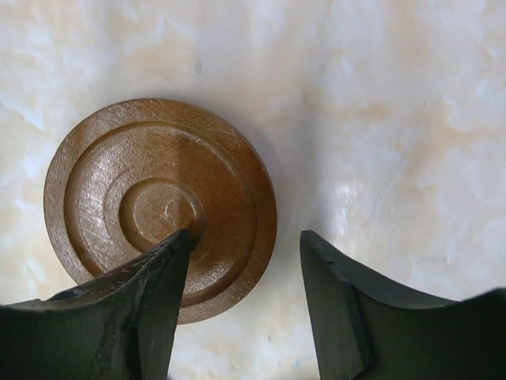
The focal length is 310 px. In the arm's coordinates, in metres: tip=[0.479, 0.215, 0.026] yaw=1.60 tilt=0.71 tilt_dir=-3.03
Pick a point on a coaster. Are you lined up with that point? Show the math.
Coaster: pixel (151, 199)
Going straight down, the gripper lands at: (245, 234)
Offset right in the image ≈ -0.045 m
Offset up in the image ≈ 0.017 m
Image right, in the arm's axes = (cos(yaw), sin(yaw)) = (cos(1.60), sin(1.60)) = (-0.029, 1.000)
Image up, in the arm's axes = (-sin(yaw), cos(yaw)) = (-1.000, -0.029)
Move = offset right · image right + offset up · image up = -0.045 · (-0.029, 1.000) + 0.017 · (-1.000, -0.029) = (-0.016, -0.045) m
Goal = tip + move = (0.479, 0.215) + (-0.016, -0.045) = (0.463, 0.170) m
Length of the move = √((-0.016)² + (-0.045)²) = 0.048 m
Lined up (within 0.02 m)? 0.048 ≥ 0.02, so no
